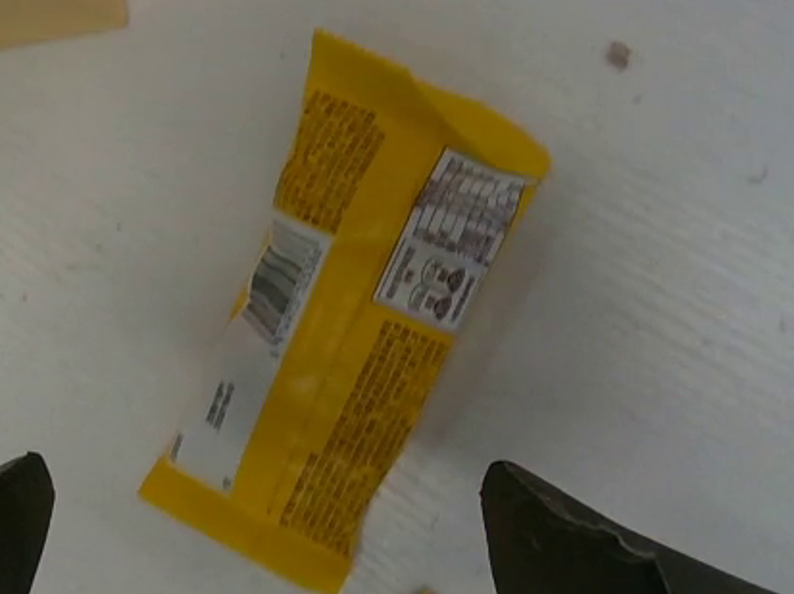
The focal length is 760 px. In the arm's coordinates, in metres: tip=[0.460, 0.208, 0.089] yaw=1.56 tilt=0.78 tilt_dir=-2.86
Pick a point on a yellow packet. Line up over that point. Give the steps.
Yellow packet: at (404, 185)
Going straight down, the gripper lands at: (328, 428)
Gap right in the picture: about 0.019 m
Gap up in the picture: about 0.061 m
Picture right, in the arm's axes = (cos(yaw), sin(yaw)) = (cos(1.56), sin(1.56)) = (0.011, 1.000)
Picture up, in the arm's axes = (-sin(yaw), cos(yaw)) = (-1.000, 0.011)
Move = gap right * picture right + gap up * picture up = 0.019 * (0.011, 1.000) + 0.061 * (-1.000, 0.011) = (-0.061, 0.020) m
New position = tip + move = (0.460, 0.208) + (-0.061, 0.020) = (0.399, 0.228) m
Length of the move = sqrt((-0.061)^2 + 0.020^2) = 0.064 m
Lined up before the move (within 0.02 m)? 0.064 >= 0.02, so no
